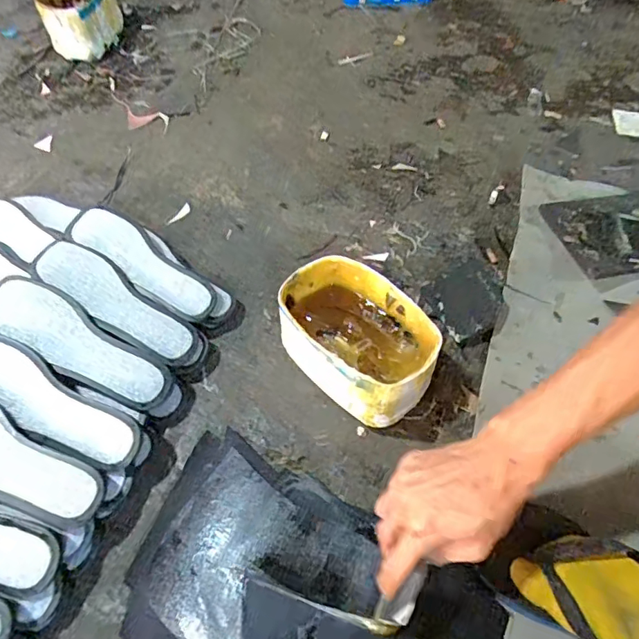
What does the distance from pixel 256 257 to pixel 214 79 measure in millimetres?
529

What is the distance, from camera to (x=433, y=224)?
0.810m

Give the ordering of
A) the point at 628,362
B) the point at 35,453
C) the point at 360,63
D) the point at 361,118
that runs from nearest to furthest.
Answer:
the point at 628,362 < the point at 35,453 < the point at 361,118 < the point at 360,63

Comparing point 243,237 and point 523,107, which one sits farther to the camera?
point 523,107

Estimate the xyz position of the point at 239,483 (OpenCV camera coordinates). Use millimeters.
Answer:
(-87, 179, 541)

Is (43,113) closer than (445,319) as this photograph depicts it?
No

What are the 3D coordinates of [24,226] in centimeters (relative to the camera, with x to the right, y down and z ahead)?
(-43.4, -13.7, 72.6)

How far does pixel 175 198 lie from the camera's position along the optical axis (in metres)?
0.857

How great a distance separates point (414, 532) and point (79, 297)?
0.481m

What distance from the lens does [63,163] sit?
91.4 centimetres

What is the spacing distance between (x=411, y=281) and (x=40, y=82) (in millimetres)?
939

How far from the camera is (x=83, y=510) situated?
508 millimetres

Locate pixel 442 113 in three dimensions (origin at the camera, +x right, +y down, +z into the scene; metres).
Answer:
(0.249, -0.416, 0.995)

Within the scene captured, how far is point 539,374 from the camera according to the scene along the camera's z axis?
2.074ft

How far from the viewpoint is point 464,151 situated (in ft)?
2.986

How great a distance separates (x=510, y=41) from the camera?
3.943 ft

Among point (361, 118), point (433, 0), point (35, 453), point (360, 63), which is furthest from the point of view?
point (433, 0)

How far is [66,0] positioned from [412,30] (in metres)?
0.806

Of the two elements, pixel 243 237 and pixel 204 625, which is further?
pixel 243 237

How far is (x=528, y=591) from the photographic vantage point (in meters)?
0.479

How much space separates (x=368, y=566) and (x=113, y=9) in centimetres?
124.7

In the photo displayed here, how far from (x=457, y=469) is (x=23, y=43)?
134.8 cm

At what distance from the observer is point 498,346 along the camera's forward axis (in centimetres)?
65.2
